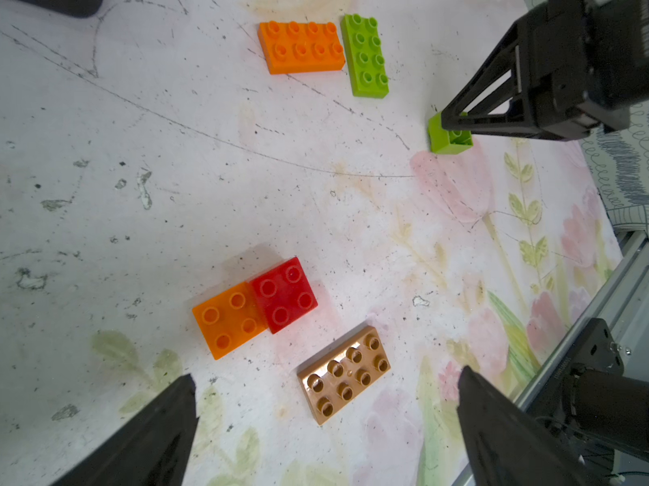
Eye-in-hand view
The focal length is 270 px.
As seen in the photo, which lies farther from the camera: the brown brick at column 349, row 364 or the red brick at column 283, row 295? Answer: the brown brick
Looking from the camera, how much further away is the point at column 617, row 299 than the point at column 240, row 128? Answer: 175 mm
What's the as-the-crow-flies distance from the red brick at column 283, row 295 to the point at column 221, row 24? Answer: 184 mm
